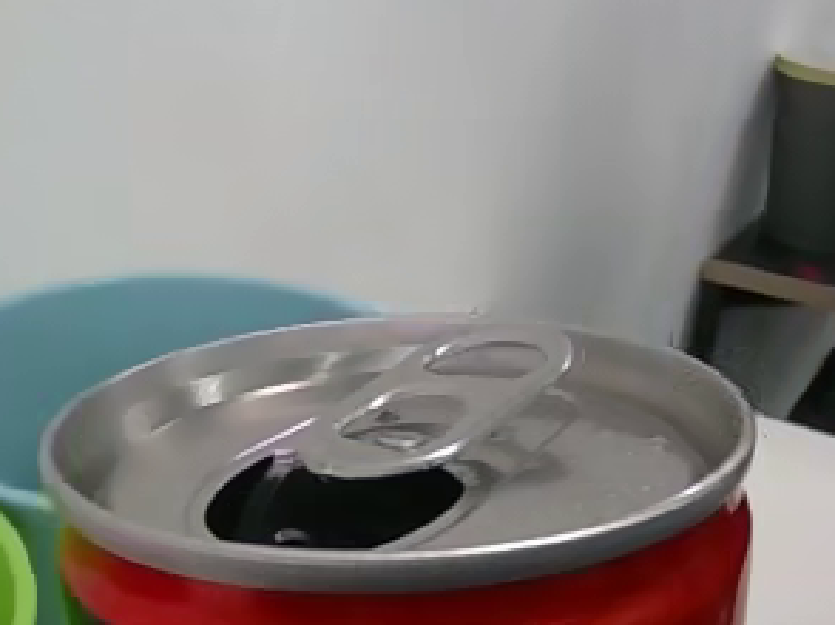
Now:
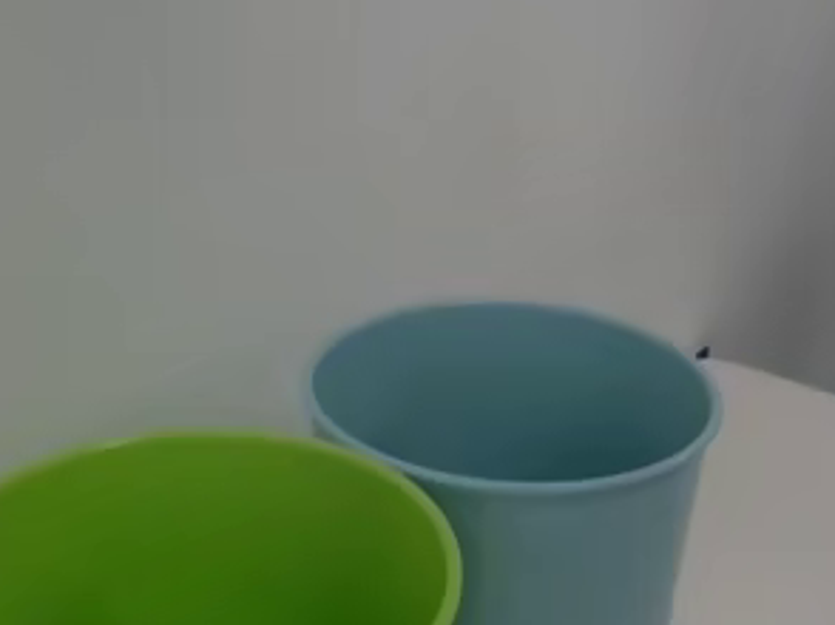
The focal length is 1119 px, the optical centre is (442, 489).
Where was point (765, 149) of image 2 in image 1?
[541, 114]
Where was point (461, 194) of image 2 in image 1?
[166, 154]
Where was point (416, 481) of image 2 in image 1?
[6, 505]
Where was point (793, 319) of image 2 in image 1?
[587, 298]
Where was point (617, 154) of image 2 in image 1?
[366, 113]
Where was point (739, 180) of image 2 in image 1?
[515, 147]
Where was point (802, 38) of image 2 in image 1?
out of view
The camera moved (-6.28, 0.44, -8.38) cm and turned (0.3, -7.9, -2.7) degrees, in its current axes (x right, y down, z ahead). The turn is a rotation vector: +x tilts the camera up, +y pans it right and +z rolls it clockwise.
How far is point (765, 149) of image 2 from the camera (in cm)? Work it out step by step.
Match in image 1: (541, 114)
Lens distortion: small
With the camera's turn undone = (541, 114) rotated by (-0.3, 7.9, 2.7) degrees = (717, 121)
Shift in x = 717 - 765 = -48 px
Pixels from centre = 717 - 442 = 275 px
Depth = (focal length * move right - pixels from centre * move ahead) / shift = (1119 * (-6.28) - 275 * (-8.38)) / (-48) = (-7027.32 - (-2304.5)) / (-48) = -4722.82 / (-48) = 98.4 cm
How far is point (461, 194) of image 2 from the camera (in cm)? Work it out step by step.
Match in image 1: (166, 154)
Lens distortion: small
With the camera's turn undone = (166, 154) rotated by (-0.3, 7.9, 2.7) degrees = (341, 159)
Shift in x = 341 - 461 = -120 px
Pixels from centre = 341 - 442 = -101 px
Depth = (focal length * move right - pixels from centre * move ahead) / shift = (1119 * (-6.28) - (-101) * (-8.38)) / (-120) = (-7027.32 - 846.38) / (-120) = -7873.7 / (-120) = 65.6 cm
